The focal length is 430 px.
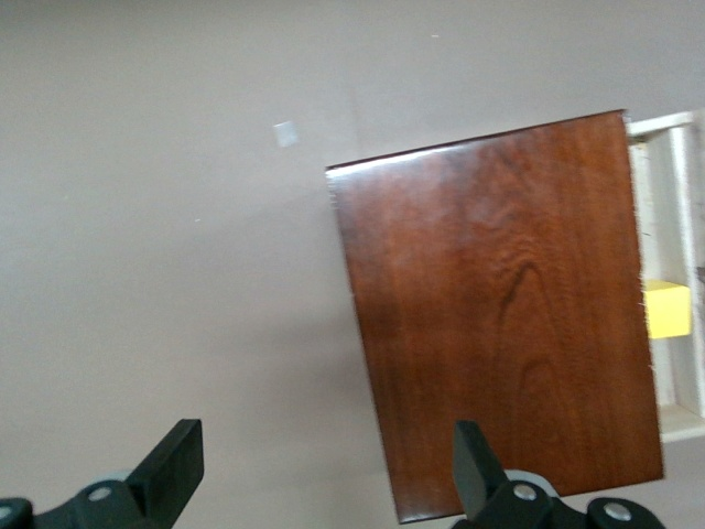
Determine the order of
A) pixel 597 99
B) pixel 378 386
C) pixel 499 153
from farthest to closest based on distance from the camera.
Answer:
pixel 597 99
pixel 378 386
pixel 499 153

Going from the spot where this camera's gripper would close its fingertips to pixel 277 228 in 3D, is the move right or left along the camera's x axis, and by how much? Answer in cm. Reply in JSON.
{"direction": "left", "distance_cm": 9.7}

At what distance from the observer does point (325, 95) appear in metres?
0.556

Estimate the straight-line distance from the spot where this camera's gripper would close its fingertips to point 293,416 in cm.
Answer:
48.3

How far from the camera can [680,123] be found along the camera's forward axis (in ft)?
1.313

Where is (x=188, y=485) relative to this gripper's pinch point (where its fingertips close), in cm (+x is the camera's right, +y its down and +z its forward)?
(-4.5, 0.9, -2.4)

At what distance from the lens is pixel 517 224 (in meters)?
0.369

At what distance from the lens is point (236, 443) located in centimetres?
62.3

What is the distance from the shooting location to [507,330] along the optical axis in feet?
1.253

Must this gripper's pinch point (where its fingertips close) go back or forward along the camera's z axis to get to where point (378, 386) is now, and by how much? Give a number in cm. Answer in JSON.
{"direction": "forward", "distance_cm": 22.6}

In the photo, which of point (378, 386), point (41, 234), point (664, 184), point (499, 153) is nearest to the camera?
point (499, 153)

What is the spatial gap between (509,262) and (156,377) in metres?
0.510

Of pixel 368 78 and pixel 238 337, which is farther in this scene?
pixel 238 337

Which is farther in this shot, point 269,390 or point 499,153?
point 269,390

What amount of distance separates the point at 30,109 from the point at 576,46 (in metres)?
0.721

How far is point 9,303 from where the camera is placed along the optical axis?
60.1cm

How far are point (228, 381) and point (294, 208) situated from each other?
265 mm

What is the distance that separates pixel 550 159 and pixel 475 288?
0.126 meters

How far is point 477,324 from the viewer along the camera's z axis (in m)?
0.381

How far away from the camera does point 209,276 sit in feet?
1.940

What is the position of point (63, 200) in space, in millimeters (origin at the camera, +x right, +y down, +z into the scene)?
(-401, -95, 580)

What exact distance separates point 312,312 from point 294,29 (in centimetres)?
37.3

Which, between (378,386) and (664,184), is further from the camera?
(664,184)

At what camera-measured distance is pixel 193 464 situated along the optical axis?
144 mm

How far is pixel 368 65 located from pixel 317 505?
62.7cm

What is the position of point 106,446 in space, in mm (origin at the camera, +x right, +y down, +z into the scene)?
(-370, 263, 627)

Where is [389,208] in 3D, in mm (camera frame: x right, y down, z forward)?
(29, -52, 368)
